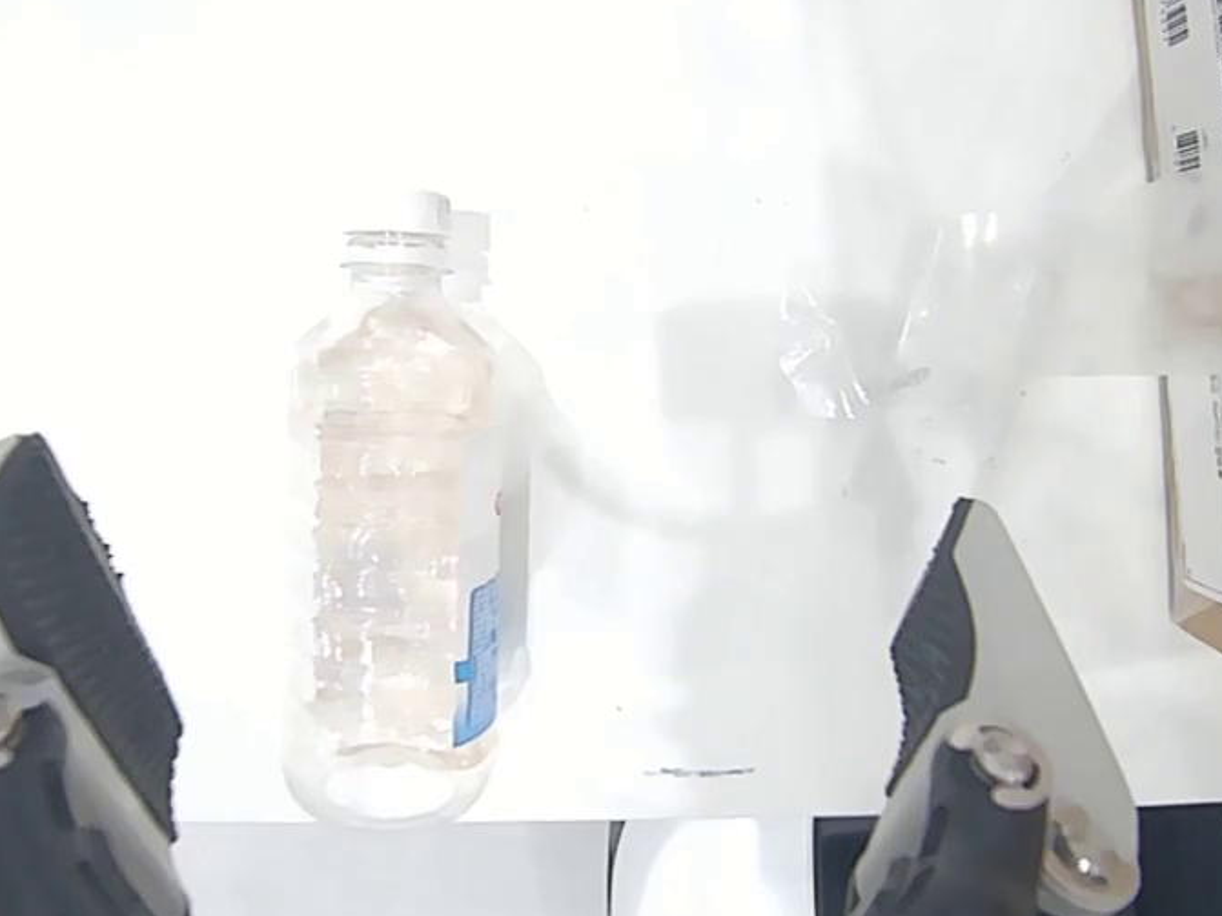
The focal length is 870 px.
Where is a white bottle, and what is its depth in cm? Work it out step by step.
Location: (396, 386)
Edge pixels: (390, 822), (401, 200)
Span in the image = sqrt((401 - 390)**2 + (822 - 200)**2) = 622 px
True span ~ 17.8 cm
Depth = focal length * true span / span in the image = 870 * 17.8 / 622 = 24.9 cm
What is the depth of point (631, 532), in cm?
28.9
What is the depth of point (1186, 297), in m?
0.24
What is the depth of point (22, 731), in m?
0.08
